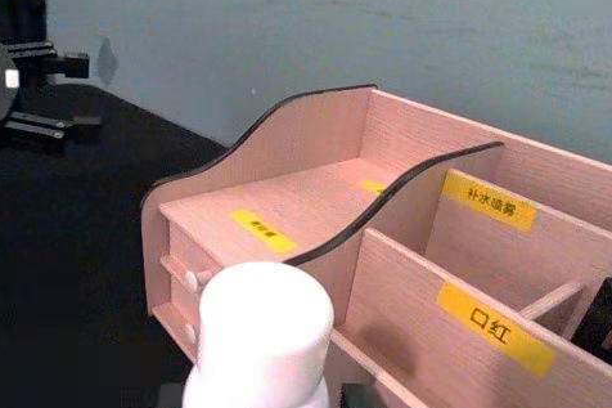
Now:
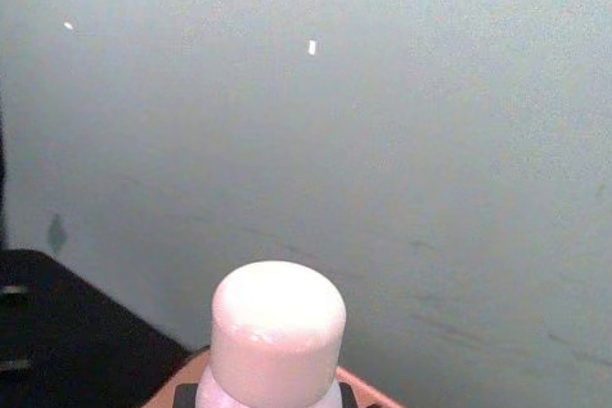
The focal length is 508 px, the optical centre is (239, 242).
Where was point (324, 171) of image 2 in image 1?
out of view
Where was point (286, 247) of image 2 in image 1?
[374, 13]
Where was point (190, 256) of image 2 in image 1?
[258, 50]
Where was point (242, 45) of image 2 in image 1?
out of view
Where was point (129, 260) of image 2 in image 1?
[187, 72]
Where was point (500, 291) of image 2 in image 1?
out of view
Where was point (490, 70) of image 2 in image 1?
out of view
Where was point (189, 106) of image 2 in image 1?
out of view
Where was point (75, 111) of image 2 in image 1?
out of view
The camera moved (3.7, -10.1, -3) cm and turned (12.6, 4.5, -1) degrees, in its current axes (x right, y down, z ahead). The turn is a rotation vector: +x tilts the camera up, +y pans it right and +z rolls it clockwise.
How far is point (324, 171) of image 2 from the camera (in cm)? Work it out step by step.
In image 1: out of view, so can't triangulate
Depth ≈ 45.4 cm
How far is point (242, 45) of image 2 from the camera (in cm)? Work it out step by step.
In image 1: out of view, so can't triangulate
Depth ≈ 49.6 cm
